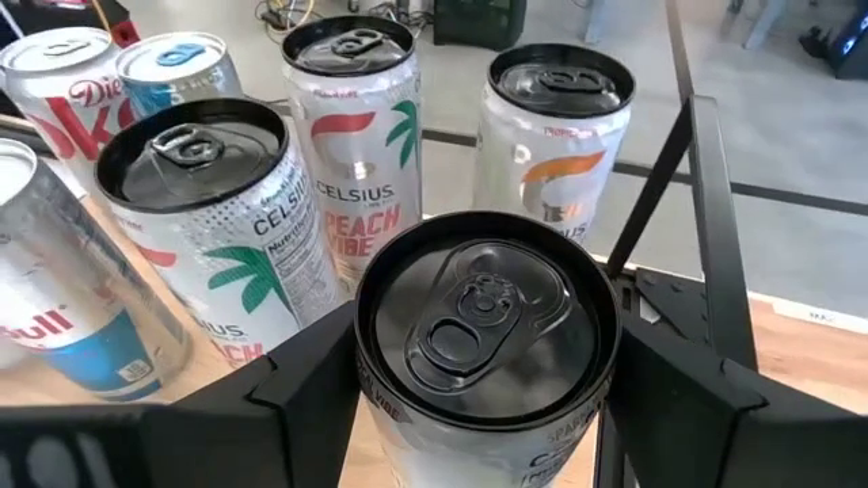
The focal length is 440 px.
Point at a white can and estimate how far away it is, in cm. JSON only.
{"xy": [559, 90], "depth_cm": 16.0}
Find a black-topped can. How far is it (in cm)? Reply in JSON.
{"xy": [204, 180], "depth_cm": 12.5}
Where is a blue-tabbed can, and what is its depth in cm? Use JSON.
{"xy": [176, 68], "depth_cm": 21.0}
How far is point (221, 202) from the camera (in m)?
0.12
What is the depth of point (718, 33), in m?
2.47
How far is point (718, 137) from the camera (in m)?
0.17
